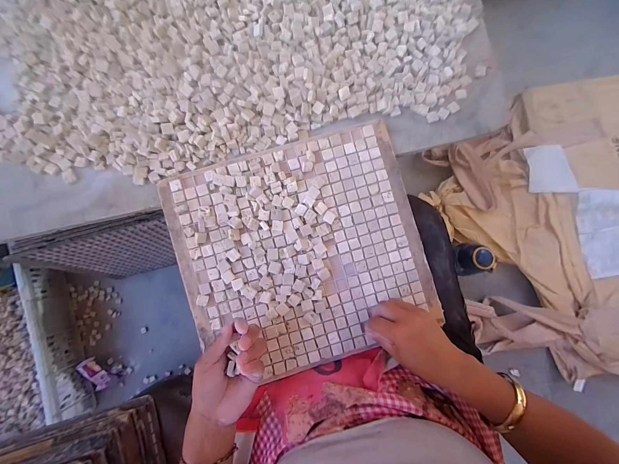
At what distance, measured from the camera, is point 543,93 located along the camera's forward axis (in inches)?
35.37

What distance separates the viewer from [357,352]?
1.291 ft

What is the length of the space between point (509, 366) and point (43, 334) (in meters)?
1.286

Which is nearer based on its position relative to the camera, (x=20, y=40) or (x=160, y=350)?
(x=20, y=40)

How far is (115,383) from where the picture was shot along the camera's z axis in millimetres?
783

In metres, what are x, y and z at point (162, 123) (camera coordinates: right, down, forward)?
(-0.214, -0.157, 0.396)

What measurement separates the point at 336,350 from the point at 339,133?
1.046ft

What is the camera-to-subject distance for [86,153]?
15.70 inches

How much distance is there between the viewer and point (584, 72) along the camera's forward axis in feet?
3.262

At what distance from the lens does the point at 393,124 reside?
0.424m

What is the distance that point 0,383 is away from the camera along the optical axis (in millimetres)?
658

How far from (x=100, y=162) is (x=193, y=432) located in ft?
1.255

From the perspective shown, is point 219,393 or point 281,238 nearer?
point 219,393

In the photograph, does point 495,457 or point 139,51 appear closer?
point 495,457

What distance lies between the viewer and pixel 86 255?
63.2 centimetres

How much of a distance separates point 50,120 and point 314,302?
18.69 inches

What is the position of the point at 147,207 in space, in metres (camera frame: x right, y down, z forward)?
(-0.242, -0.037, 0.409)

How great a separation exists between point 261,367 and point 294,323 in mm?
79

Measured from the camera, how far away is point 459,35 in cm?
42.3

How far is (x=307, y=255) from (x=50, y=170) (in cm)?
39.4

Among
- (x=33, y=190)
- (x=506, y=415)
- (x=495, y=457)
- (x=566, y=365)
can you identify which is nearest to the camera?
(x=506, y=415)

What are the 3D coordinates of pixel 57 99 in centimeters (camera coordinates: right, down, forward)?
(-38.2, -20.0, 41.3)

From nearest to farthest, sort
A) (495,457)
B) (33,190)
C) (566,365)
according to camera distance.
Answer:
(495,457) < (33,190) < (566,365)
